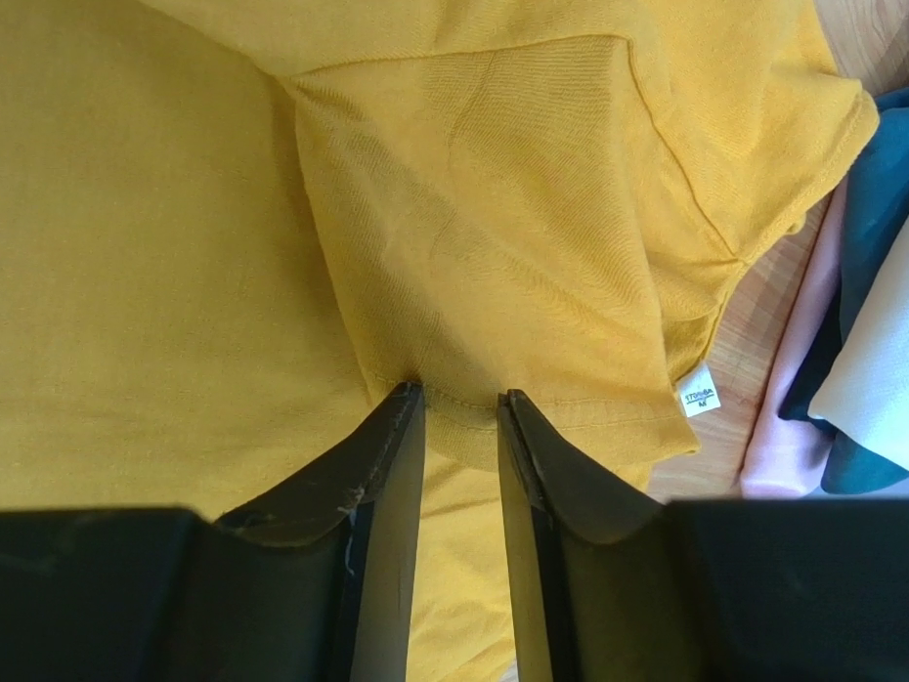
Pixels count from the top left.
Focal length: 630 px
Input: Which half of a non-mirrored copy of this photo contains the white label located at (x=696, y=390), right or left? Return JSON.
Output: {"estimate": "right"}
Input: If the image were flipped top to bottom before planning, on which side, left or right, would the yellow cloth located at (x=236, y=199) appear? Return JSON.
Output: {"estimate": "left"}
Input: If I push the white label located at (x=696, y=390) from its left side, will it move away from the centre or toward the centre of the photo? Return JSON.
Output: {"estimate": "away from the centre"}
